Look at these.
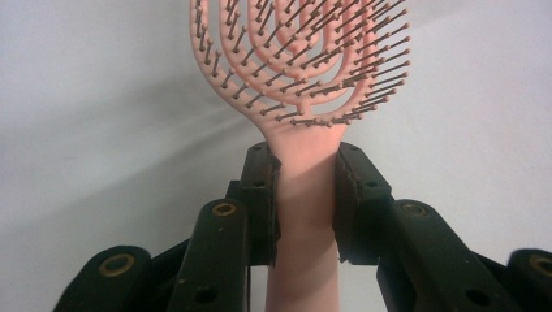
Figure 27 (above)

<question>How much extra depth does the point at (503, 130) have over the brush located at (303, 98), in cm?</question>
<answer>Roughly 13.4 cm</answer>
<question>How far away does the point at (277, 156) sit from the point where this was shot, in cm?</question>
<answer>Roughly 8.9 cm</answer>
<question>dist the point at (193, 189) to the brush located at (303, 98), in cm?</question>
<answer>Roughly 9.2 cm</answer>
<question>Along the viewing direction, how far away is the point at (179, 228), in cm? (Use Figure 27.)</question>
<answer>Roughly 14.5 cm</answer>
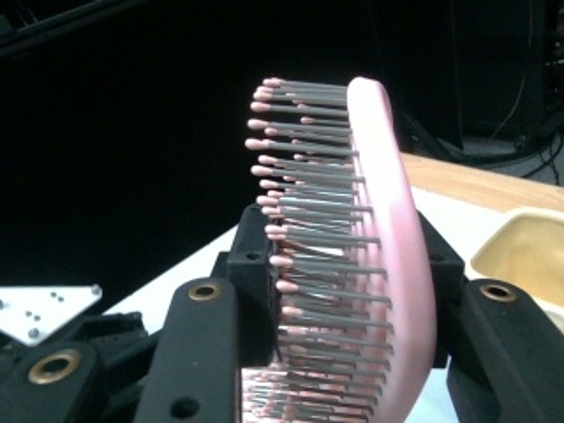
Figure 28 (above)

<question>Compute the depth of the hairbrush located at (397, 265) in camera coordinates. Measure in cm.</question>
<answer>Roughly 7.1 cm</answer>
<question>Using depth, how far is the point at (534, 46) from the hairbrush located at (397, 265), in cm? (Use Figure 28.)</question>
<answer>Roughly 156.8 cm</answer>
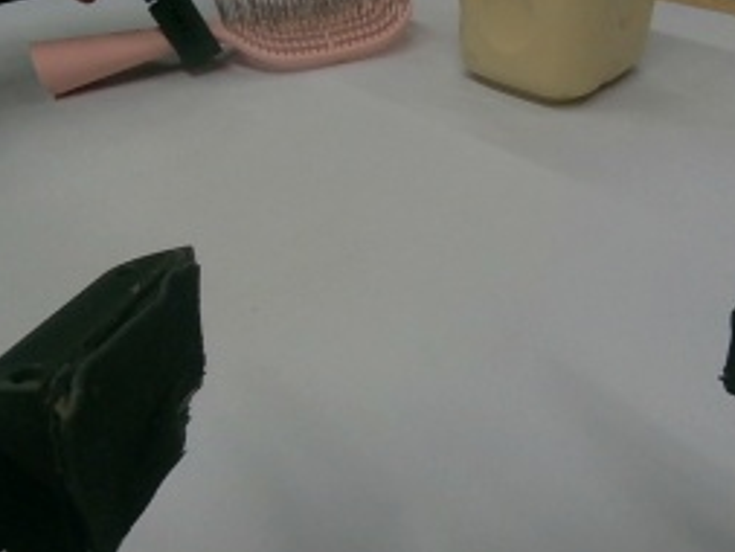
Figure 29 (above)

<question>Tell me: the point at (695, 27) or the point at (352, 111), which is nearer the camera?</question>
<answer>The point at (352, 111)</answer>
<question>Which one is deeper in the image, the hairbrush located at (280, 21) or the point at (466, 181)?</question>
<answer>The hairbrush located at (280, 21)</answer>
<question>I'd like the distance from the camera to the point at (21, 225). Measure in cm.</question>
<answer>Roughly 27.3 cm</answer>
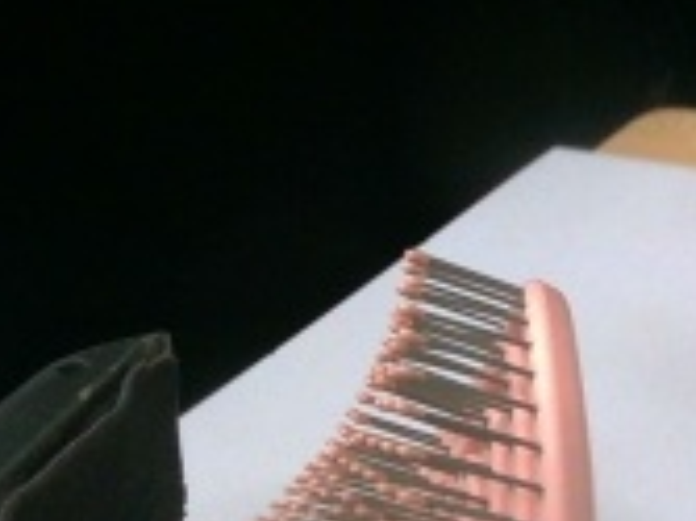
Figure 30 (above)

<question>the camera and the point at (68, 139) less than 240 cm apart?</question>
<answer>Yes</answer>
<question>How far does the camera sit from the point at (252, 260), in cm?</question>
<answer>Roughly 129.8 cm</answer>
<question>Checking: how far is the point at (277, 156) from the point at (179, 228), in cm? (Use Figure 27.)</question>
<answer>Roughly 8.4 cm</answer>
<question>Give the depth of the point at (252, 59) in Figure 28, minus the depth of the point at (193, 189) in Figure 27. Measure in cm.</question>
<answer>108.7 cm</answer>
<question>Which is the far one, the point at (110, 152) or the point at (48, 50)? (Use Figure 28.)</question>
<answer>The point at (110, 152)</answer>
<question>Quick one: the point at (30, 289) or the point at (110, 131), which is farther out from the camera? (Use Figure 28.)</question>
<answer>The point at (110, 131)</answer>
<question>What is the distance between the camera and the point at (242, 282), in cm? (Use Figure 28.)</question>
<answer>Roughly 7.9 cm</answer>
